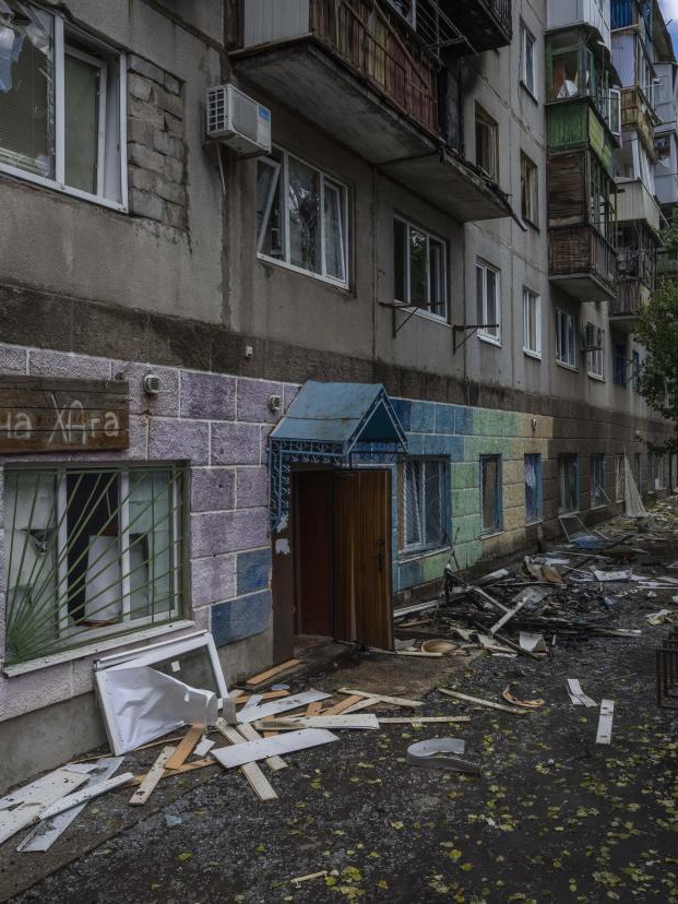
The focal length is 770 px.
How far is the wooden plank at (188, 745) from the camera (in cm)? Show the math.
Endpoints: (201, 724), (169, 771)
Real size ~ 42.9 cm
Apparent size = sqrt((201 - 169)**2 + (771 - 724)**2) = 57 px
Depth = focal length * real size / apparent size = 770 * 42.9 / 57 = 579.5 cm
